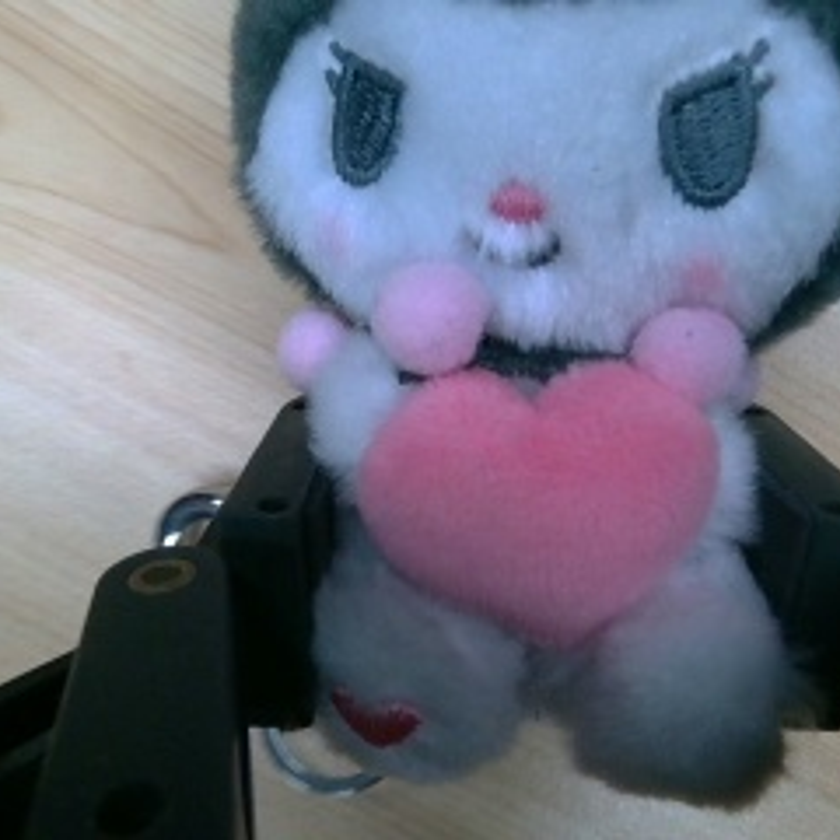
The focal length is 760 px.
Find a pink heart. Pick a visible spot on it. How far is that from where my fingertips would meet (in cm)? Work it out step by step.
Where the fingertips would meet: pixel (517, 464), depth: about 11.2 cm
Pink heart: pixel (533, 498), depth: about 6.7 cm
Ahead = object depth - fingertip depth = 6.7 - 11.2 = -4.5 cm
Right of the fingertips: about -0.2 cm
Down from the fingertips: about 0.0 cm
Total distance = sqrt(ahead^2 + right^2 + down^2) = sqrt((-4.5)^2 + (-0.2)^2 + 0.0^2) = 4.5 cm
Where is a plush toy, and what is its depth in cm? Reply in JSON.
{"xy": [505, 208], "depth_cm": 6.8}
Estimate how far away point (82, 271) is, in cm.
14.3
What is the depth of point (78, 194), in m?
0.142
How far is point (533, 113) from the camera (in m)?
0.068
